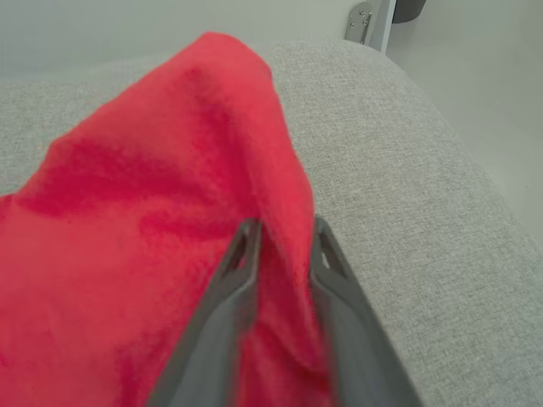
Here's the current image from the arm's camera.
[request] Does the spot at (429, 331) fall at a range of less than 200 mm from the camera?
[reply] Yep.
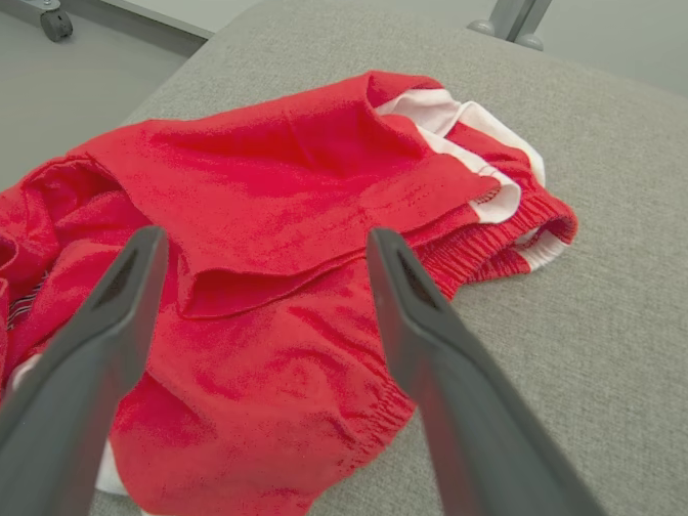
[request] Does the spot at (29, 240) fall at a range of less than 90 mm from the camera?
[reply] Nope.
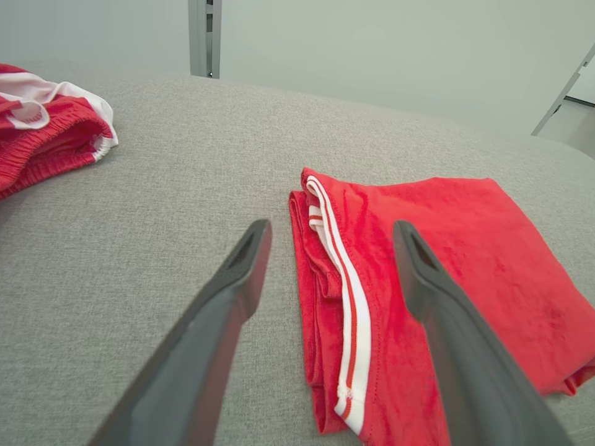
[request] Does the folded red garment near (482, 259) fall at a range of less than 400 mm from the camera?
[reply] Yep.
